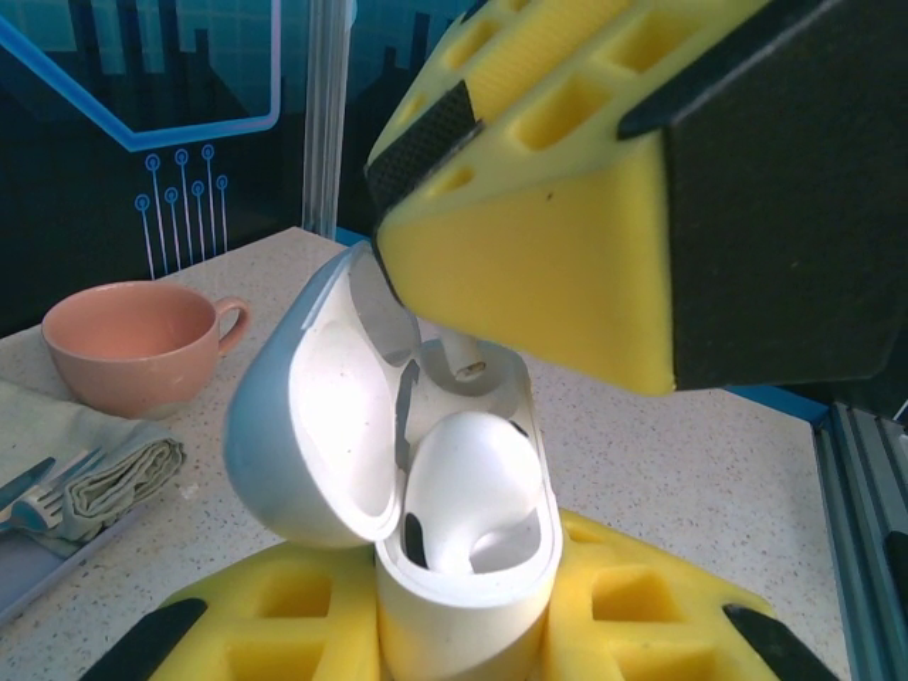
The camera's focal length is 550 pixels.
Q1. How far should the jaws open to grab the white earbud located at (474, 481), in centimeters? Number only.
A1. 1.8

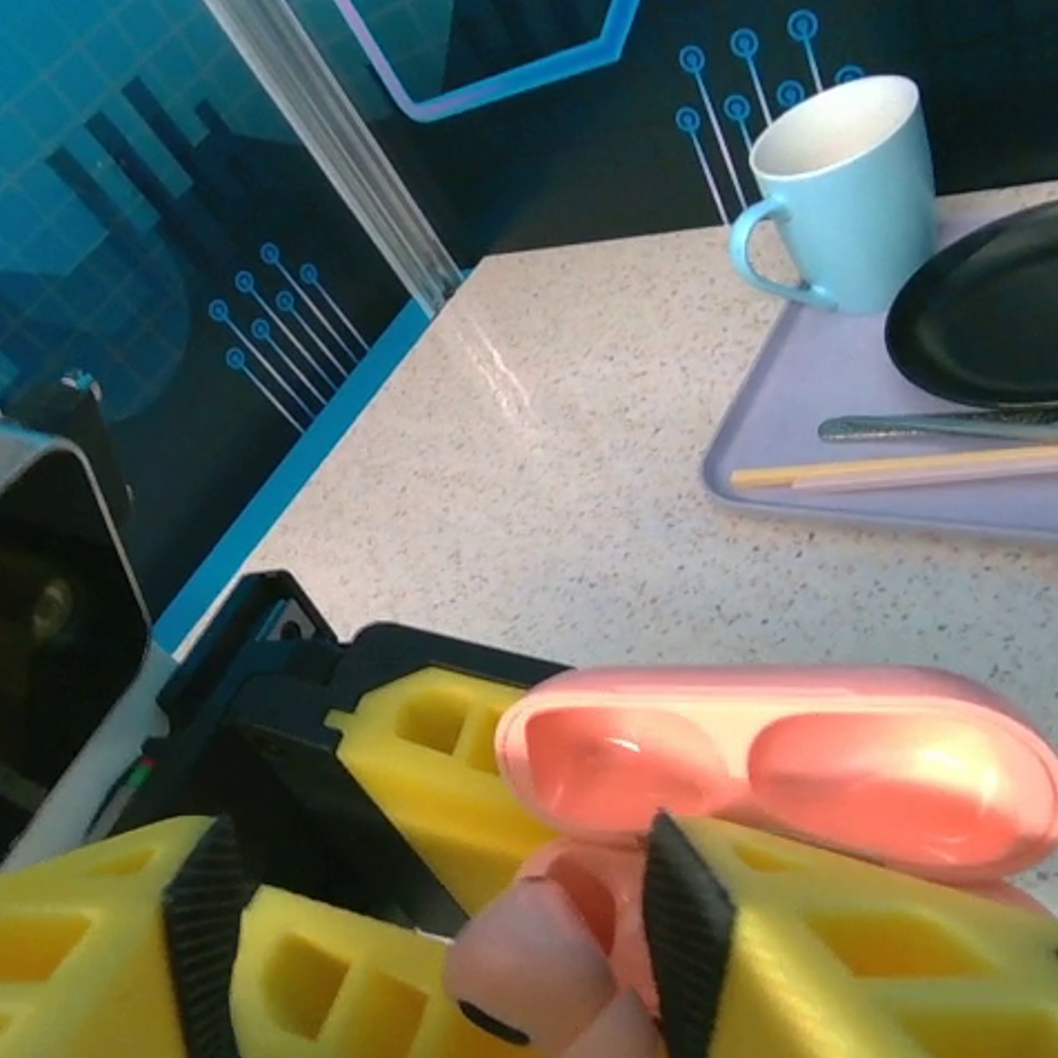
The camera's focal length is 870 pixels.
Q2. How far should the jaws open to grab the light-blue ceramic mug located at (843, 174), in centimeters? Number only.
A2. 8.9

